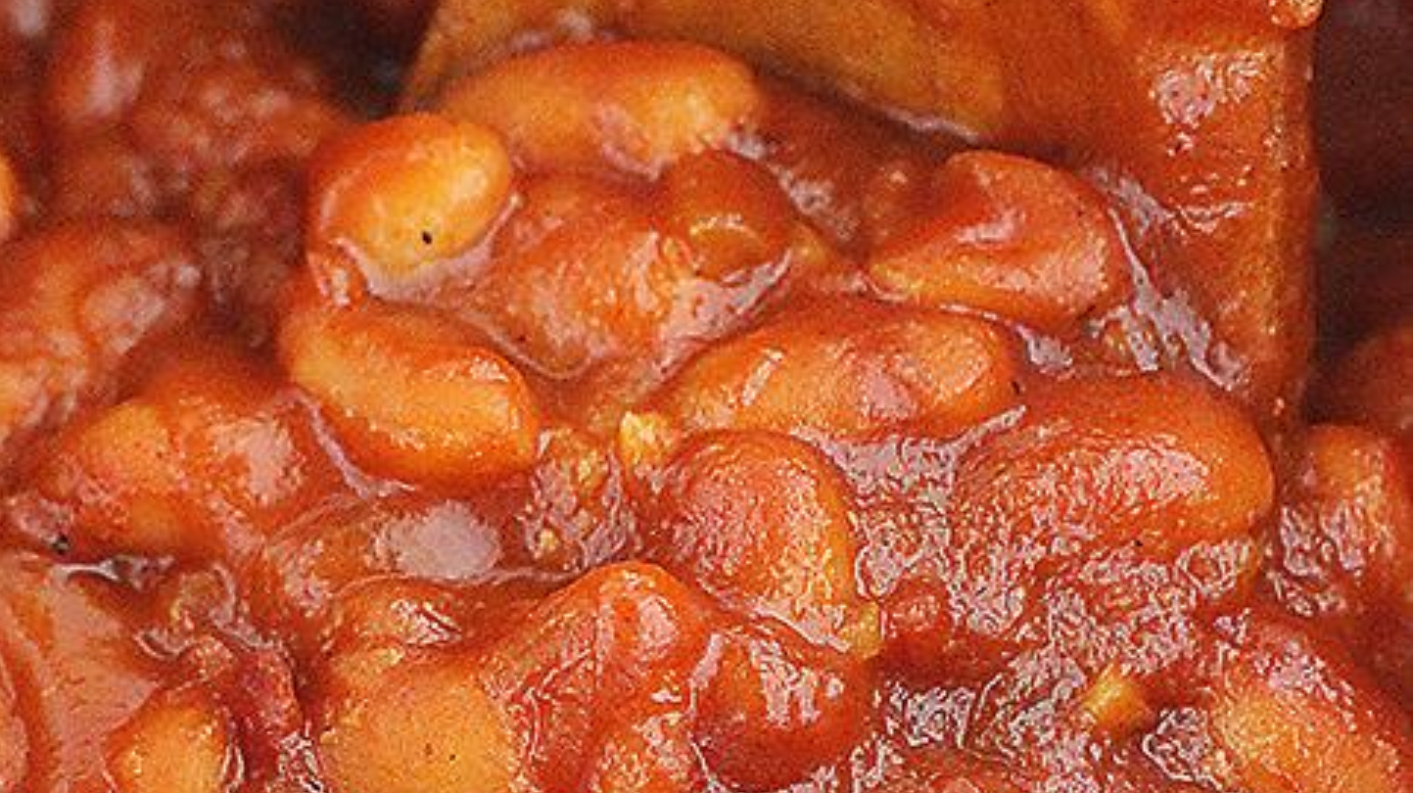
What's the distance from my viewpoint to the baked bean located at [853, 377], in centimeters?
Approx. 25.0 cm

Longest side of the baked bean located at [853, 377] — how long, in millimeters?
Approx. 14 mm

